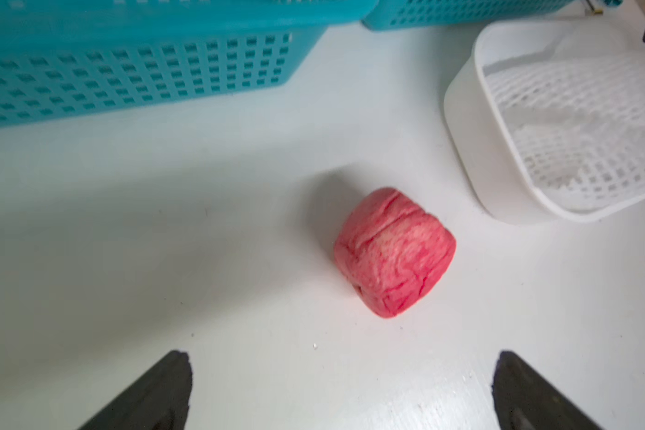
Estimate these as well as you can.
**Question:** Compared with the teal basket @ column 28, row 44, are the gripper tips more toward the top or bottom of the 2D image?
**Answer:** bottom

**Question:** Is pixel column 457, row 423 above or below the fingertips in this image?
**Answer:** below

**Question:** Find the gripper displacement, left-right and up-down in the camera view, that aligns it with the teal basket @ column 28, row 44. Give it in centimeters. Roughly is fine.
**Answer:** 11 cm left, then 8 cm up

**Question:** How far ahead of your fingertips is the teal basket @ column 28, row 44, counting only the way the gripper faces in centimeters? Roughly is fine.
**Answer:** 6 cm

